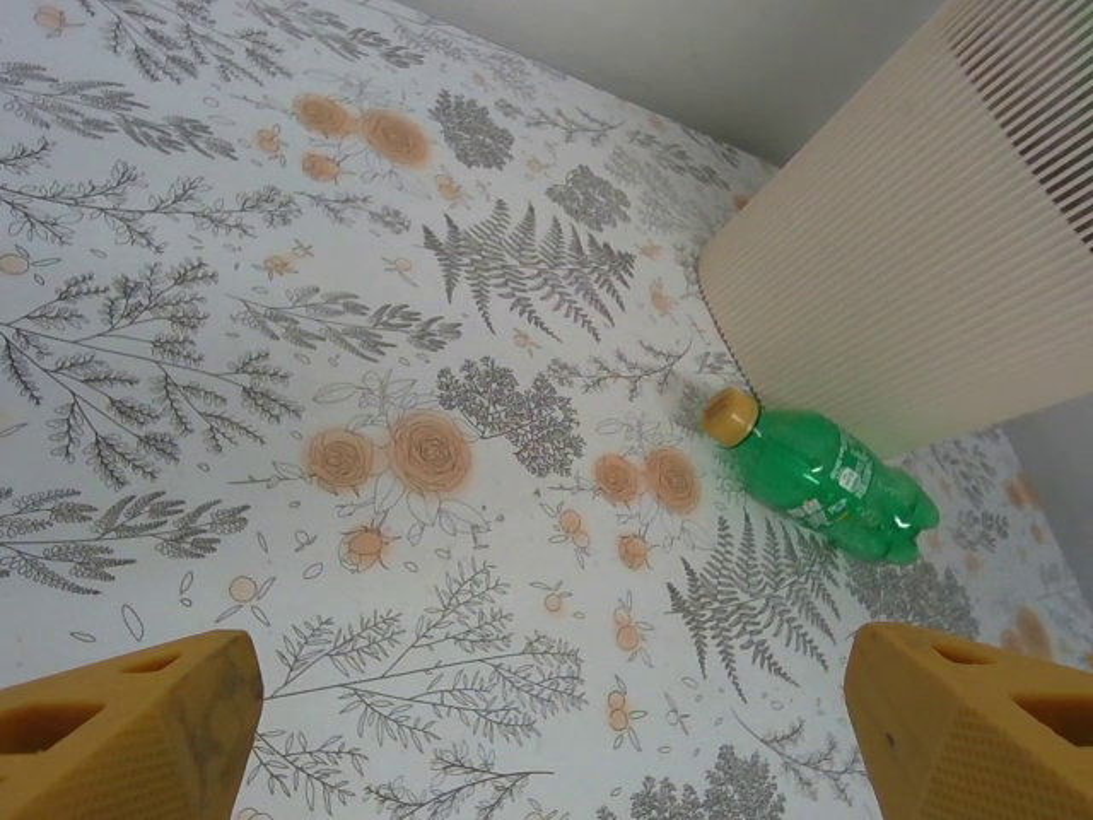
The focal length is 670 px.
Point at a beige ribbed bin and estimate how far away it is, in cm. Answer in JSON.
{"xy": [897, 289], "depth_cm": 36.5}
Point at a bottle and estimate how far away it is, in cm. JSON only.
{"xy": [794, 460], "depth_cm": 37.3}
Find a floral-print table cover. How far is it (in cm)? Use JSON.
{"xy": [362, 351], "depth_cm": 31.2}
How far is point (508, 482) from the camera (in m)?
0.32
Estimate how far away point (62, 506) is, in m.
0.23
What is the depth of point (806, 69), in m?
0.61
